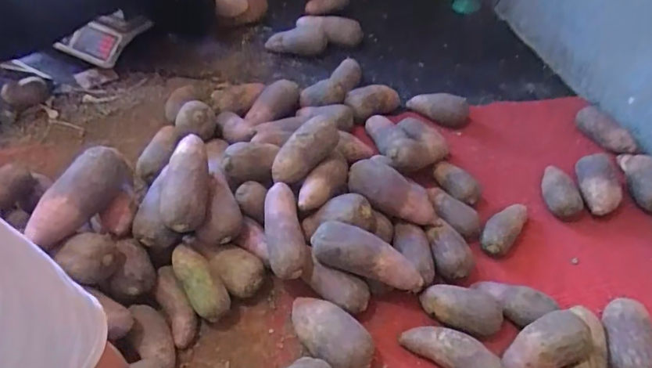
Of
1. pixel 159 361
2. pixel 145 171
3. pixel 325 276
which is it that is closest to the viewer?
pixel 159 361

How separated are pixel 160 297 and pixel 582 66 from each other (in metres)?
1.125

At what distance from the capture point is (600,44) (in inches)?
43.38

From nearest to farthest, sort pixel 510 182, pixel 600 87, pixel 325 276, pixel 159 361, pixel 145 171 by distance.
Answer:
pixel 159 361 → pixel 325 276 → pixel 145 171 → pixel 510 182 → pixel 600 87

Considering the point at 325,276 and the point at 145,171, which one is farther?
the point at 145,171

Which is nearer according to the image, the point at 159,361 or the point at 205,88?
the point at 159,361

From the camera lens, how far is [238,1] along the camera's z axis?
1.259m

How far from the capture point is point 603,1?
3.544ft

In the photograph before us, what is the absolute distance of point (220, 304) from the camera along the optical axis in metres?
0.713

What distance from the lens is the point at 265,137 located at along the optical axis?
91.0 centimetres

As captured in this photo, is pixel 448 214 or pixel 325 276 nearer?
pixel 325 276

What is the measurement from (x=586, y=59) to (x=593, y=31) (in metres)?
0.068

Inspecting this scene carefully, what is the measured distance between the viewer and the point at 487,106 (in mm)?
1136

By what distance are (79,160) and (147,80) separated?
480 mm

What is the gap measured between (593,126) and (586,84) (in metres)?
0.175

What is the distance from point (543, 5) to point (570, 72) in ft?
0.637

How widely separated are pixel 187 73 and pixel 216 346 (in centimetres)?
69.9

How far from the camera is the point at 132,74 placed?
3.625 feet

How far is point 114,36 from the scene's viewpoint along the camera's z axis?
109.2cm

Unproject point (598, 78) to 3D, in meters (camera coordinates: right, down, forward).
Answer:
(0.672, -0.259, 1.116)

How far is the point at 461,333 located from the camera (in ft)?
2.367

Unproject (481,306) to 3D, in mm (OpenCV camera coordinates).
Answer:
(255, 200, 738)

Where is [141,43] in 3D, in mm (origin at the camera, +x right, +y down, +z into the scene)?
(-480, -366, 1179)
